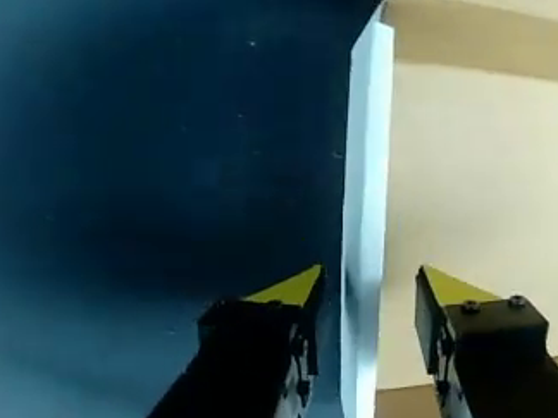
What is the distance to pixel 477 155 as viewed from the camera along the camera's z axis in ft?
0.37

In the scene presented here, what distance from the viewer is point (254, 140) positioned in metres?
0.12

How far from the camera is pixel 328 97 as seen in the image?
115mm

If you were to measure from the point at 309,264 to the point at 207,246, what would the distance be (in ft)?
0.12

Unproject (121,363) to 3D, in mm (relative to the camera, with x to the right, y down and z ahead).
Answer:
(-79, 75, 152)

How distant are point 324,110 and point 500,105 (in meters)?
0.06

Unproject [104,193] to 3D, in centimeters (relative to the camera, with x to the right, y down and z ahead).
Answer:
(-6.9, -0.3, 13.0)

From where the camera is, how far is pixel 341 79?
113mm

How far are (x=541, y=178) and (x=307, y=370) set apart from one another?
110 millimetres

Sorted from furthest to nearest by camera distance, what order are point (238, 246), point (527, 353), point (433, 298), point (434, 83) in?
1. point (238, 246)
2. point (434, 83)
3. point (433, 298)
4. point (527, 353)

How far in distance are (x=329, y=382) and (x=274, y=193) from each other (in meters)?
0.09

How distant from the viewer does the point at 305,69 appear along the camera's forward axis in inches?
4.45

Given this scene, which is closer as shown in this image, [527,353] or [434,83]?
[527,353]

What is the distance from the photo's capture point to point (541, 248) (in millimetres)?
120

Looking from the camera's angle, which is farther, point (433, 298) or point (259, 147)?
point (259, 147)

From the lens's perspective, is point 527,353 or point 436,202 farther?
point 436,202

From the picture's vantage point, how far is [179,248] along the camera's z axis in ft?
0.43

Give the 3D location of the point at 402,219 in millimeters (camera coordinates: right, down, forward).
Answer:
(43, 4, 123)

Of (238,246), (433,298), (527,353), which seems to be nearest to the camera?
(527,353)

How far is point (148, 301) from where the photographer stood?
140 millimetres

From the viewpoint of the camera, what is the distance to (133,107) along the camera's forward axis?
0.12m

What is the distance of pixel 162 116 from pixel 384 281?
0.10m

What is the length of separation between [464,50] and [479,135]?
0.03 metres
